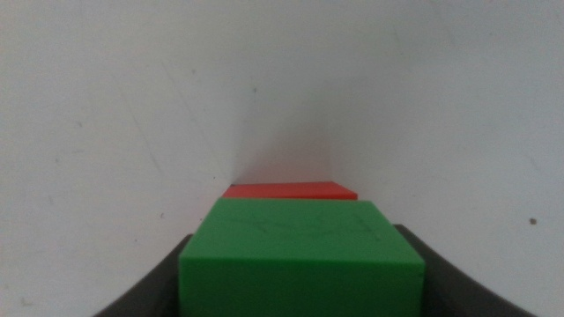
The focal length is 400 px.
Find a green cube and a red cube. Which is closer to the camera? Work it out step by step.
Green cube: pixel (302, 255), depth ≈ 9.4 cm
Red cube: pixel (289, 190), depth ≈ 18.3 cm
Comparison: 9.4 < 18.3
Closer: green cube
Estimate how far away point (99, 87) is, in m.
0.185
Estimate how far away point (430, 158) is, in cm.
19.6
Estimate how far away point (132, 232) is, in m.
0.188
